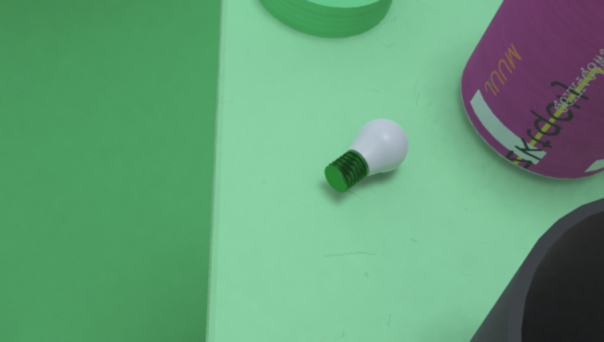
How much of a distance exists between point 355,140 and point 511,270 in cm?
7.5

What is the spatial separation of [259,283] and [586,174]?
0.139 m

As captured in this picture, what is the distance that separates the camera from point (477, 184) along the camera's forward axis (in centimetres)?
26.8

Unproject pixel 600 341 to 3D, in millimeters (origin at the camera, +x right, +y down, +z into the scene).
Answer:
(93, 53, 210)

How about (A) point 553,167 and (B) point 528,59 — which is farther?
(A) point 553,167

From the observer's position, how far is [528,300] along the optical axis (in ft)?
0.628

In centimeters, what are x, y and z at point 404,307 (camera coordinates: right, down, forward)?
(3.6, 4.8, 23.7)

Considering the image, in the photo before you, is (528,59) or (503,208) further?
(503,208)

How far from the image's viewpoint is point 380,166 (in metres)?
0.249

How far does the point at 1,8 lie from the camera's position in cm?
131.7

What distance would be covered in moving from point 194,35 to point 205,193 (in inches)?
14.18

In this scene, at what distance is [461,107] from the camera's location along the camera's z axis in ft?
0.941

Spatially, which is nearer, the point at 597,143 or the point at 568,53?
the point at 568,53

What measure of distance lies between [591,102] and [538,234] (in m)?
0.057

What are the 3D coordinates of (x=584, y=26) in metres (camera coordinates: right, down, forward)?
(0.089, -0.045, 0.212)

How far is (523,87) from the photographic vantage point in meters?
0.244

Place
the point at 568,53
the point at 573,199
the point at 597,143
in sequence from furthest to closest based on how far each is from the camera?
the point at 573,199 > the point at 597,143 > the point at 568,53

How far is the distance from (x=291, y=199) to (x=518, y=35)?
100 millimetres

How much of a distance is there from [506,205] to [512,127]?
0.102 feet

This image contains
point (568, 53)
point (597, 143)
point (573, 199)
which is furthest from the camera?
point (573, 199)

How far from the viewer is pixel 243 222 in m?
0.243

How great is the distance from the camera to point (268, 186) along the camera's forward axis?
0.252 metres

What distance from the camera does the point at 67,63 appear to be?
4.197ft
